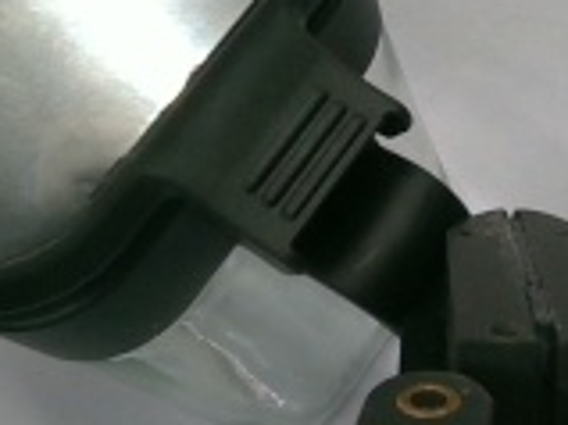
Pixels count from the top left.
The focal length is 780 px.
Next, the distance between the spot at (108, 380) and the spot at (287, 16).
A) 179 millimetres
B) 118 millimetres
B) 118 millimetres
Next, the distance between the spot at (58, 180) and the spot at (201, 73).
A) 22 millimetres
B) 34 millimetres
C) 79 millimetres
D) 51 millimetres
A) 22 millimetres
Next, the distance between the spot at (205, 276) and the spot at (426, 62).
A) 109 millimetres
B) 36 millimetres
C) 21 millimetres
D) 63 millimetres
A) 109 millimetres
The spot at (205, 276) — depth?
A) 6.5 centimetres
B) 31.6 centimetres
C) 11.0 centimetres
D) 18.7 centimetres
C) 11.0 centimetres
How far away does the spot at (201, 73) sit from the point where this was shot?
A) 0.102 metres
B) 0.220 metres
A) 0.102 metres
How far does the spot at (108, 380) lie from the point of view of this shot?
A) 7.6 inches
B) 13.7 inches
A) 7.6 inches
